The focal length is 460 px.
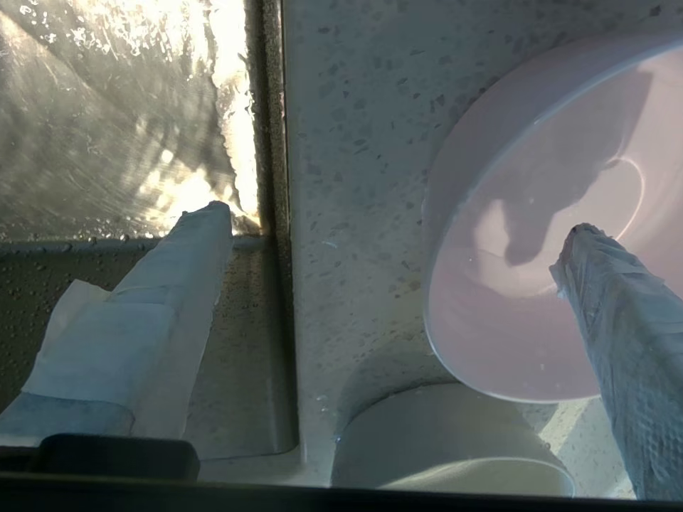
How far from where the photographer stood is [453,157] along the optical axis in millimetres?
130

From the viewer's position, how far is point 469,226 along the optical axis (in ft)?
0.55

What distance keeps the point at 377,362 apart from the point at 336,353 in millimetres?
20

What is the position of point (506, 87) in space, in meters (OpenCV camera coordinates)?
(0.047, -0.048, 0.128)

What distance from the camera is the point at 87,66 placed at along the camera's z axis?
330 mm

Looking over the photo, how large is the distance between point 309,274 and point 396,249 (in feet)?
0.11

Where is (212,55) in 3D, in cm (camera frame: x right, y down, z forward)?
(-9.2, -14.4, 33.0)

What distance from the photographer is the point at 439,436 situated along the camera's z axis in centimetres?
19.0

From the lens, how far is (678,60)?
13.1 cm

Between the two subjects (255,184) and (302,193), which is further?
(255,184)

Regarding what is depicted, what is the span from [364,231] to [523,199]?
5.9cm

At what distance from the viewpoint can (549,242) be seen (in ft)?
0.58

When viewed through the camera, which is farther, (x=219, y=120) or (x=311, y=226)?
(x=219, y=120)

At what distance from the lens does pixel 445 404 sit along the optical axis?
206mm

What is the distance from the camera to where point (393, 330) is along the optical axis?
0.20m

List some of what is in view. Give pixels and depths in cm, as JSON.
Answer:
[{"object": "whitish bowl", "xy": [437, 434], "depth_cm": 19.1}, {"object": "pink dish", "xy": [679, 143], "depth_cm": 15.1}]

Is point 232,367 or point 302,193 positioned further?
point 232,367

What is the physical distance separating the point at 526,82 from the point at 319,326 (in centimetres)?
11.9
